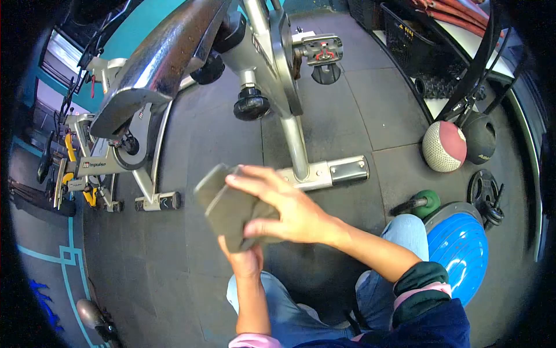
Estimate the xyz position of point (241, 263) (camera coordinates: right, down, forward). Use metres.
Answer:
(-0.055, 0.124, 0.221)

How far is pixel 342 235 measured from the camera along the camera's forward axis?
0.24m

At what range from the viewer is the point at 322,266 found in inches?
24.21

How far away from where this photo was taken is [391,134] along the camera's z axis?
2.355 ft

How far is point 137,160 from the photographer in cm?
82.6

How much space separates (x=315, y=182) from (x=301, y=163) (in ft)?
0.29

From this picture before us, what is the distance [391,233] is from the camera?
1.187 ft

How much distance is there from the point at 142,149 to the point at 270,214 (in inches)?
42.15

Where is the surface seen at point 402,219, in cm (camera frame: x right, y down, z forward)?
(30.6, 11.4, 36.2)

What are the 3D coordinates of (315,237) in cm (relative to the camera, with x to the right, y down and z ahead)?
(4.8, 8.9, 23.5)

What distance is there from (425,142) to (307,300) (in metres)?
0.83

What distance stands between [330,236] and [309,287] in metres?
0.54

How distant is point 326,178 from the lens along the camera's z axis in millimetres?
658

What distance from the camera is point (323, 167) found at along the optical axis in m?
0.67

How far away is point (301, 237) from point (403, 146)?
29.38 inches

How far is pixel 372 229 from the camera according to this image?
0.63 m

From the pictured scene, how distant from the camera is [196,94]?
117.9cm

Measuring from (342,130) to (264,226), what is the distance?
681mm
